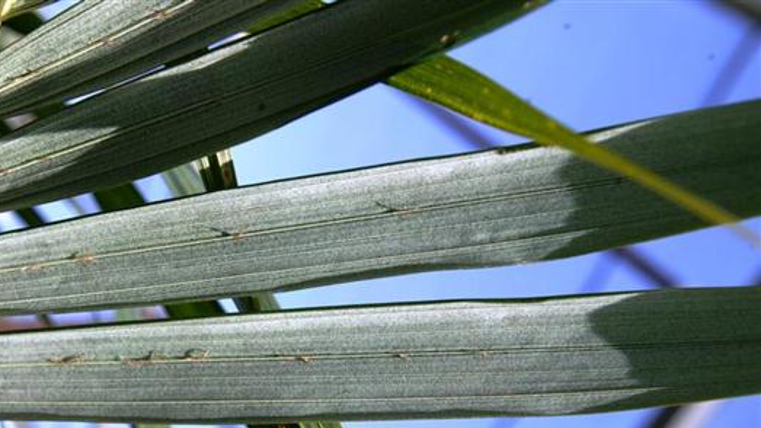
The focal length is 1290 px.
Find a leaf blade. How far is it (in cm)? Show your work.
Location: (537, 127)
Edge pixels: (409, 69), (758, 243)
Span in pixels = sqrt((758 - 409)^2 + (243 - 69)^2) = 390 px
Actual span: about 11.3 cm
Depth = focal length * actual span / span in pixels = 1290 * 11.3 / 390 = 37.4 cm
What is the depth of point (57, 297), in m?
0.489
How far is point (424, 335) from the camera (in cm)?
44.8
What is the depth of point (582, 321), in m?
0.434
